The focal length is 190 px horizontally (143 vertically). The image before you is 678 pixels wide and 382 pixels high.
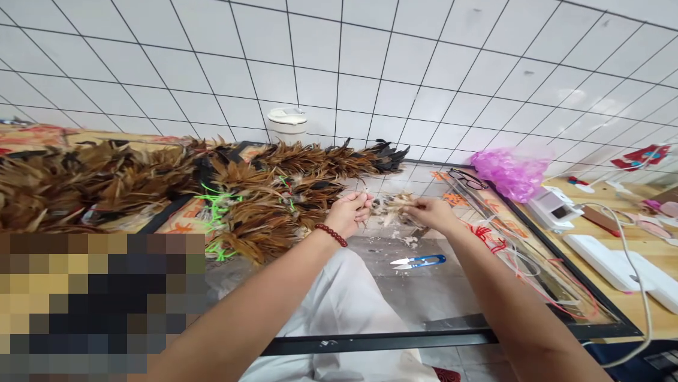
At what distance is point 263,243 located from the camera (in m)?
0.315

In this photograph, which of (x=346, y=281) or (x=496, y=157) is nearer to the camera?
(x=346, y=281)

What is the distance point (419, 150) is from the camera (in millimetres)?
615

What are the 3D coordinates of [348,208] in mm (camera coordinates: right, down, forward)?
(17, 40, 320)

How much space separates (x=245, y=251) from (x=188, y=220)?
193mm

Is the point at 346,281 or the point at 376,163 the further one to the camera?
the point at 376,163

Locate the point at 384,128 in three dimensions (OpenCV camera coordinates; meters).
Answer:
(0.138, -0.245, 0.561)

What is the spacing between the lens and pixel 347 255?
451 mm

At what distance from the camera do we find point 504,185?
49.3cm

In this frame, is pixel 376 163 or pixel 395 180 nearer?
pixel 376 163

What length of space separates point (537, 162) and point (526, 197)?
137 millimetres

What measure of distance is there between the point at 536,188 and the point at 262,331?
68.9 cm

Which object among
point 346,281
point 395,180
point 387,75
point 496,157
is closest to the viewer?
point 346,281

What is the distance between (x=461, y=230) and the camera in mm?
286

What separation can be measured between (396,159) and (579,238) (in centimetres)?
51.1

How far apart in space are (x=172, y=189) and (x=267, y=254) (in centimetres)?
27.8

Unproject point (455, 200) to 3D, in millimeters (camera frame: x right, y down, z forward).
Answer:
(324, 34, 482)

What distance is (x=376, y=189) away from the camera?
2.713 feet

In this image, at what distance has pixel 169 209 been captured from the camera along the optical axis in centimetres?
40.7

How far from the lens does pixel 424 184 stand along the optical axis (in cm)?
74.5

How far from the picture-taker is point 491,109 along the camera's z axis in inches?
18.83

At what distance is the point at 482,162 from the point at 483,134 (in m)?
0.117

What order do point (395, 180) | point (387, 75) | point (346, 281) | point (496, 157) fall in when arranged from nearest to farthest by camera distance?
point (346, 281), point (387, 75), point (496, 157), point (395, 180)
